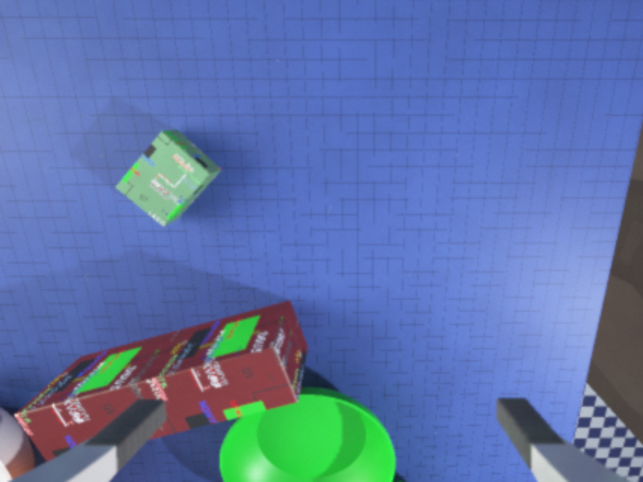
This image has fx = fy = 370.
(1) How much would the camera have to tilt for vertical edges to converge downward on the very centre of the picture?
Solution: 19°.
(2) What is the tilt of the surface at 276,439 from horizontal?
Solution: 0°.
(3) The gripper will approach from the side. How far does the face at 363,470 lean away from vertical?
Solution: 44°.
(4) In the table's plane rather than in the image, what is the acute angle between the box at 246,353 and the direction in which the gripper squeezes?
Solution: 15°.
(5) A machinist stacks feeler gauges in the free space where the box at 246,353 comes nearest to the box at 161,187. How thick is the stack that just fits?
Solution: 3 inches.
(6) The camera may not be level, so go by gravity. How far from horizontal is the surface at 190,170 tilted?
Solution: 1°.
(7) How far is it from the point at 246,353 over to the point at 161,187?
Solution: 5 inches.
